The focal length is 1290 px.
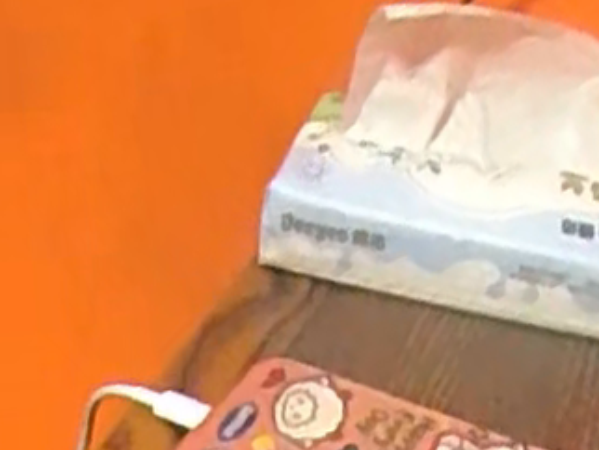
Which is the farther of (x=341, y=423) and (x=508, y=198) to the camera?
(x=508, y=198)

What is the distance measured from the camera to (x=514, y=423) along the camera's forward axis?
420mm

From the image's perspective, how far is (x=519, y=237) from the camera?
0.43m

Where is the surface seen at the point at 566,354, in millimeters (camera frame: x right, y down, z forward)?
(92, 45, 441)

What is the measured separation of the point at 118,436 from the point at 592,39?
0.717 ft

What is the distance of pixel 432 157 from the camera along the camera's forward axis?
17.81 inches

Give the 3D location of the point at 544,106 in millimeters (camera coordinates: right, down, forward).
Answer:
(90, -43, 474)

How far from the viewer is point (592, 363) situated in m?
0.44

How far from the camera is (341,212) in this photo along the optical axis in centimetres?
44.1

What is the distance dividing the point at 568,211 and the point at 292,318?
103 mm

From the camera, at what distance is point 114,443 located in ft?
1.28

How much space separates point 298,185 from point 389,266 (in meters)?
0.04

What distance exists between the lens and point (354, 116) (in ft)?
1.55

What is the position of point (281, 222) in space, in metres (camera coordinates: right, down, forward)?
(-0.006, -0.001, 0.448)

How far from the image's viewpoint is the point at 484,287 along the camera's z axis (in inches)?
17.52

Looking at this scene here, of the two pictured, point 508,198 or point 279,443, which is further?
point 508,198

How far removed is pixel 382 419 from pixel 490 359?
6.4cm

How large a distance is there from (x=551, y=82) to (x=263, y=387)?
0.533 ft

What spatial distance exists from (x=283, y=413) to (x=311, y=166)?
0.10 m

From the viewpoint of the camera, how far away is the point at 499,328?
1.476 ft
